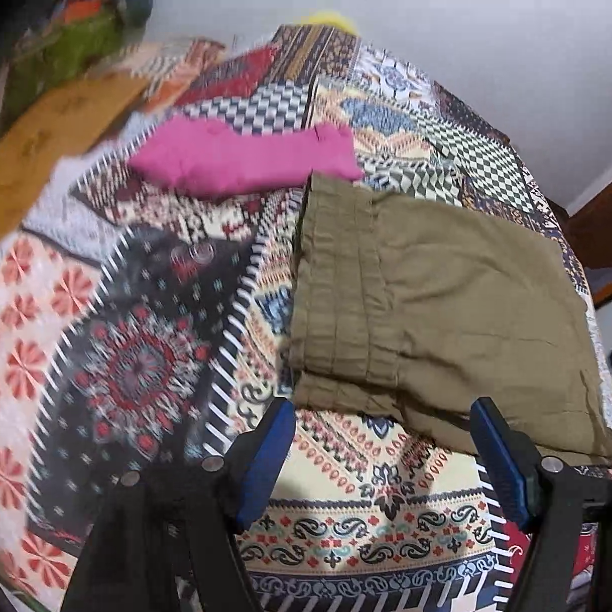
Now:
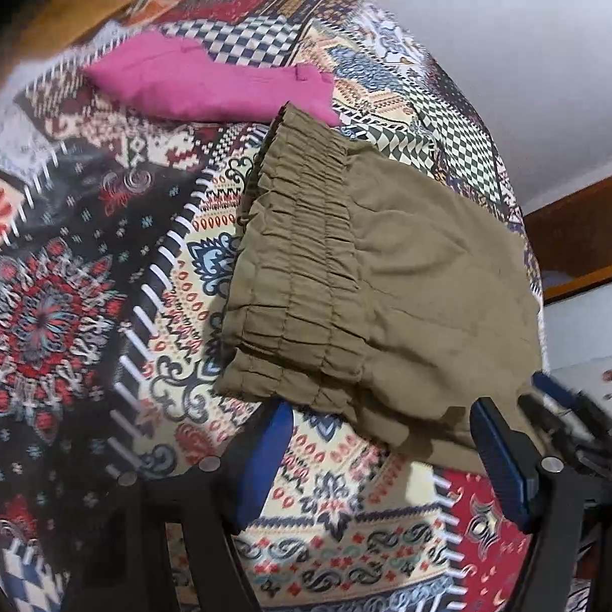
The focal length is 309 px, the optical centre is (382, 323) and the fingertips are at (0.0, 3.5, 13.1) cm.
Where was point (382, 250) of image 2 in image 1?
[410, 282]
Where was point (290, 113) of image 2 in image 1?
[316, 181]
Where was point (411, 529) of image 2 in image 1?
[457, 511]
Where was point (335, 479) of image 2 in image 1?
[389, 468]
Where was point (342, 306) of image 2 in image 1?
[377, 330]
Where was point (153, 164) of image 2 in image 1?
[212, 238]
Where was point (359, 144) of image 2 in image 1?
[381, 193]
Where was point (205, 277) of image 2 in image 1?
[272, 322]
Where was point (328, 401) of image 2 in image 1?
[377, 405]
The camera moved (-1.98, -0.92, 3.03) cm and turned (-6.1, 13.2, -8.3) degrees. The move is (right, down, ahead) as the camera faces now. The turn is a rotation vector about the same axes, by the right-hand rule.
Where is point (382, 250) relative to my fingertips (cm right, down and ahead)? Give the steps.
Match in image 1: (410, 282)
Lens distortion: small
With the camera's turn undone = (410, 282) rotated by (6.1, -13.2, 8.3) degrees = (347, 247)
Shift in x = 347 - 382 = -35 px
Pixels from centre = 347 - 382 = -35 px
Depth = (focal length * move right - pixels from centre * move ahead) / shift = (309 * (-1.98) - (-35) * 3.03) / (-35) = (-611.82 - (-106.05)) / (-35) = -505.77 / (-35) = 14.5 cm
Right of the camera = (x - centre x) * depth / focal length = (382 - 382) * 14.5 / 309 = 0.0 cm
Down from the camera = (y - centre y) * depth / focal length = (250 - 323) * 14.5 / 309 = -3.4 cm
From the fingertips = (right, down, depth) - fingertips = (0.0, -3.4, 14.5) - (0.0, 3.5, 13.1) = (0.0, -6.9, 1.4) cm
Would the fingertips close on that exact spot? no
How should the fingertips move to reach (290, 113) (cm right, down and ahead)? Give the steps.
Match in image 1: (316, 181)
Lens distortion: too large to triangulate
Estimated depth: about 14.8 cm
Right of the camera: about -5.6 cm
Down from the camera: about -12.6 cm
From the fingertips = (right, down, depth) - fingertips = (-5.6, -12.6, 14.8) - (0.0, 3.5, 13.1) = (-5.6, -16.1, 1.7) cm
Would the fingertips close on that exact spot? no
